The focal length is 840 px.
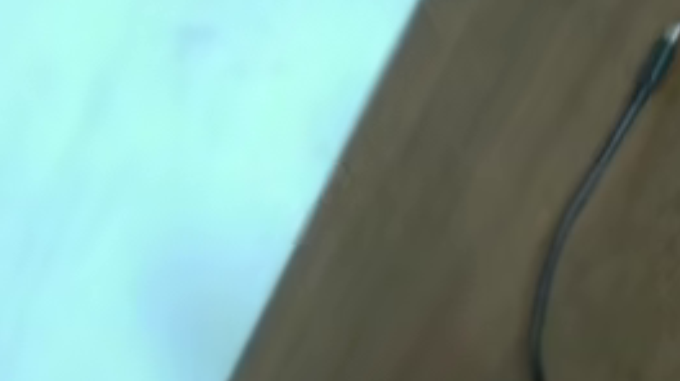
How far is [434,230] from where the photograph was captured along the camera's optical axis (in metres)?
0.379

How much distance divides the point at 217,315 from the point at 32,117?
15.4 cm

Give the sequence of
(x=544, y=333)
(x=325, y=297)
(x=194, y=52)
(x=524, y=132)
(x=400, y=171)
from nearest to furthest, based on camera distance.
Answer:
1. (x=544, y=333)
2. (x=524, y=132)
3. (x=194, y=52)
4. (x=400, y=171)
5. (x=325, y=297)

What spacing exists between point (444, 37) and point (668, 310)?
0.169m

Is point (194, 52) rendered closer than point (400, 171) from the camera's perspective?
Yes

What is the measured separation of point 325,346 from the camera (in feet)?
1.402

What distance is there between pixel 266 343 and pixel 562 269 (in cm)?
20.1

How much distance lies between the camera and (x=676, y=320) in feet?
0.918

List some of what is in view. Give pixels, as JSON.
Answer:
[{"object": "thin black charger cable", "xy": [542, 361]}]

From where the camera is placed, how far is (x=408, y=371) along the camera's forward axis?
14.91 inches

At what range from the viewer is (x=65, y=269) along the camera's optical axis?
0.403 m

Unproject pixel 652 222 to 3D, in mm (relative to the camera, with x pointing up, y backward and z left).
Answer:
(-11, -293, -114)

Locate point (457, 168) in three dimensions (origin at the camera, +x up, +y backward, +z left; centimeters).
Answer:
(0.9, -37.3, -5.3)

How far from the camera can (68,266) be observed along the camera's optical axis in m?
0.401

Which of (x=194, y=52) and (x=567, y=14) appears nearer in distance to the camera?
(x=567, y=14)

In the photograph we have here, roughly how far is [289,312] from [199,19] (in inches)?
6.41

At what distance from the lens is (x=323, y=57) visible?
407 mm

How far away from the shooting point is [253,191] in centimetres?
43.0
